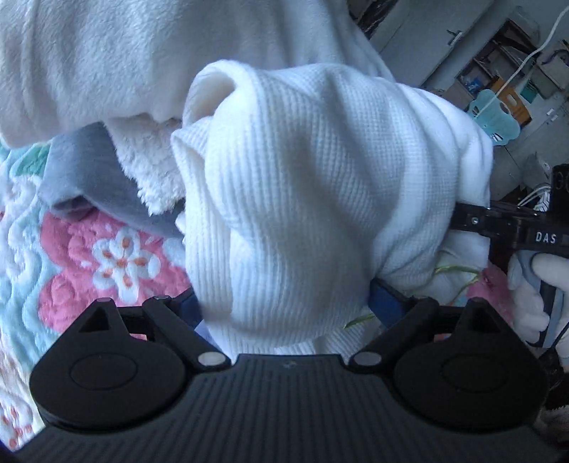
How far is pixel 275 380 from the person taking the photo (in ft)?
0.17

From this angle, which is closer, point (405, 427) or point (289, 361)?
point (405, 427)

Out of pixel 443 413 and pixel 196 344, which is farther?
pixel 196 344

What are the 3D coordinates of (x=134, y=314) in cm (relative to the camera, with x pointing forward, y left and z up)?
(8.1, 5.6, -3.4)

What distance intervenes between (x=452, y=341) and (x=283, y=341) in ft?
0.26

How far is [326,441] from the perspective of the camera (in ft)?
0.12

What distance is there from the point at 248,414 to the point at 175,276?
155 millimetres

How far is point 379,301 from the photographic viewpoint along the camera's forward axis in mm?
124

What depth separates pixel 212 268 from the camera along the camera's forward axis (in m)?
0.11

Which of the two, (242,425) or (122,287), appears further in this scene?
(122,287)

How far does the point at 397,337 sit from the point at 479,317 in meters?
0.04

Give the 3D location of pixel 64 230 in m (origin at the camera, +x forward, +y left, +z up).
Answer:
(0.153, 0.175, -0.007)

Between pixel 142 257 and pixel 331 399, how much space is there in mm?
173

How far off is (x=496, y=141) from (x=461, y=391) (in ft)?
6.69

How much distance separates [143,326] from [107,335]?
0.073 ft

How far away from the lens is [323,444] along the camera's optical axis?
3.7 cm

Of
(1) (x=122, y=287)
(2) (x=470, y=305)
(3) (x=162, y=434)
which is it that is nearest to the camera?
(3) (x=162, y=434)

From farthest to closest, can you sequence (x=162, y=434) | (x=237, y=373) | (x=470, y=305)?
1. (x=470, y=305)
2. (x=237, y=373)
3. (x=162, y=434)

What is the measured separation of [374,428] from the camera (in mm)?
39

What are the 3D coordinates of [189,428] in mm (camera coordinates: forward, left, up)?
(38, 19, -41)

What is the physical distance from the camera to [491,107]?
125.7 centimetres

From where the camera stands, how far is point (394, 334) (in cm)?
7.2

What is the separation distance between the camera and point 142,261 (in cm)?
17.4
